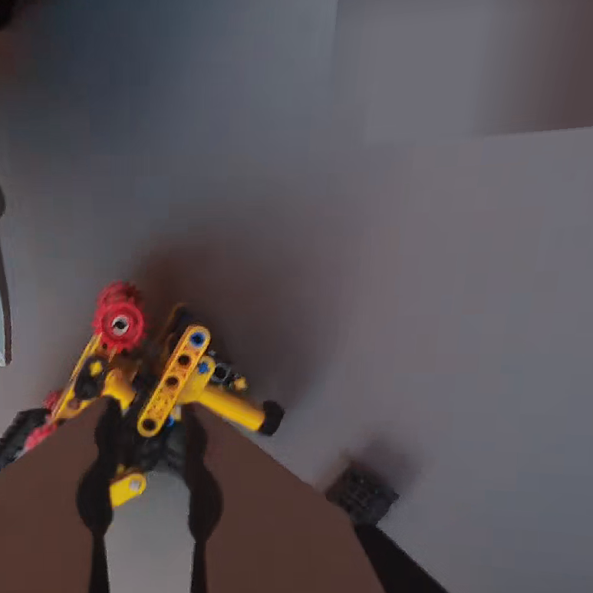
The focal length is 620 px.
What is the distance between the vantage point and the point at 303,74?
0.996 feet

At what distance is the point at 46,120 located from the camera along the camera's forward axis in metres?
0.30

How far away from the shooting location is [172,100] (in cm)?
30.2

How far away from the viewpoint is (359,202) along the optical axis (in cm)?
28.2

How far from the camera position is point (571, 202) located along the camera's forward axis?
0.28m

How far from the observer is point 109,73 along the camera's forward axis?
12.11 inches

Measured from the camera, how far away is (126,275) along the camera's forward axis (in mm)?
271

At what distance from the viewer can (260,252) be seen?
274 millimetres

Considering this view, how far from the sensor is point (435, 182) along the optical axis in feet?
0.93
